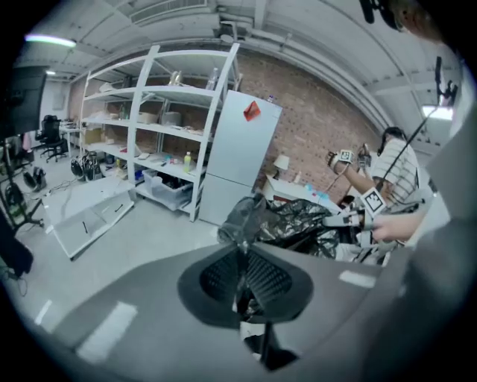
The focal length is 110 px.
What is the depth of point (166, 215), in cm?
131.1
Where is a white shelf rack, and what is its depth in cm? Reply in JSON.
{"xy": [212, 100], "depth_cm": 82.6}
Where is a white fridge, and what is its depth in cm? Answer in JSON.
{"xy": [241, 143], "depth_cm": 103.4}
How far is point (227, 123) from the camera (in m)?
0.959
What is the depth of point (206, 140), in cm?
97.7
